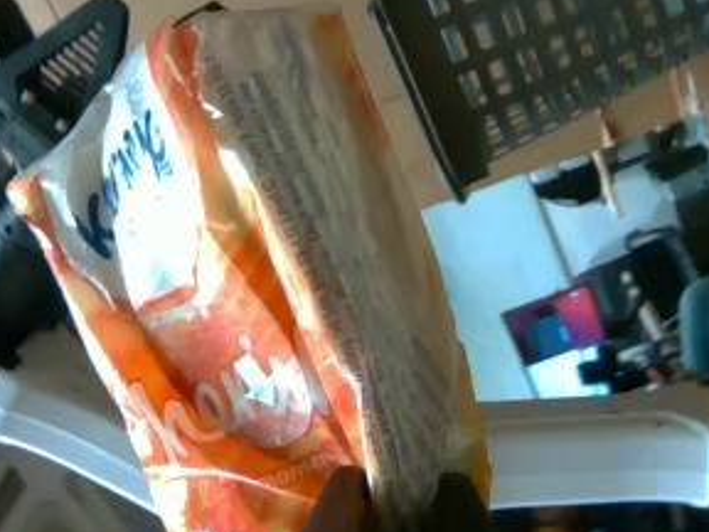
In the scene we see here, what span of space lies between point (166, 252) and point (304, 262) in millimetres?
23

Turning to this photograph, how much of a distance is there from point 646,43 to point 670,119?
0.427 metres

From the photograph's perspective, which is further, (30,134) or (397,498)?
(30,134)

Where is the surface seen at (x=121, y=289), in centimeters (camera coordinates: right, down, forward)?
(-3.1, 0.3, 11.0)

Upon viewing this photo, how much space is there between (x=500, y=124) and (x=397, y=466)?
0.544m

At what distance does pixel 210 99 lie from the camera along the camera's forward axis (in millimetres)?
87

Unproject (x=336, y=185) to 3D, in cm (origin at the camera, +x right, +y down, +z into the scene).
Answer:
(-0.2, -0.9, 9.2)

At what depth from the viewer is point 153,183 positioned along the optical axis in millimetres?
99

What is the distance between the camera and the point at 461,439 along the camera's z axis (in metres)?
0.094

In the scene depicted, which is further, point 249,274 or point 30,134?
point 30,134

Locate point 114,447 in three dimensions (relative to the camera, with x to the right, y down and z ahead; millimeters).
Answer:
(-136, 103, 474)

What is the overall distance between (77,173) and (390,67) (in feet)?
2.712

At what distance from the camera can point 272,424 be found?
102 millimetres

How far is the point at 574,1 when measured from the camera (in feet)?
1.849

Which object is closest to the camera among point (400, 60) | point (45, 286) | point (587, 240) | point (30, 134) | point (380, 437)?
point (380, 437)

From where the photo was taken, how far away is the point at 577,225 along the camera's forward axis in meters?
3.473

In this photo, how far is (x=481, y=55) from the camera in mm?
578

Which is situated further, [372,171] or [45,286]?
[45,286]

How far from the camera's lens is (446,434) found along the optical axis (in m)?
0.092

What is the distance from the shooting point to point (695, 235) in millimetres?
3003

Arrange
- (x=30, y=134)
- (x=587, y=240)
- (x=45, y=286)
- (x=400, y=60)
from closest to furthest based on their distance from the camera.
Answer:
(x=30, y=134)
(x=45, y=286)
(x=400, y=60)
(x=587, y=240)
